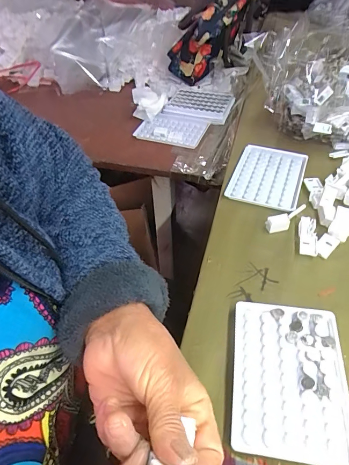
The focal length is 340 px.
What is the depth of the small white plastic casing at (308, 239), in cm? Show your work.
Opposite edges: (307, 216), (307, 256)
Real span ≈ 4.6 cm
Span in the image = 256 - 216 = 40 px
Distance = focal length · real span / span in the image = 340 · 4.6 / 40 = 39.1 cm
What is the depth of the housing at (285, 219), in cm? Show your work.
Opposite edges: (265, 223), (305, 208)
Real span ≈ 5.3 cm
Span in the image = √((305 - 265)² + (223 - 208)²) = 43 px
Distance = focal length · real span / span in the image = 340 · 5.3 / 43 = 41.9 cm
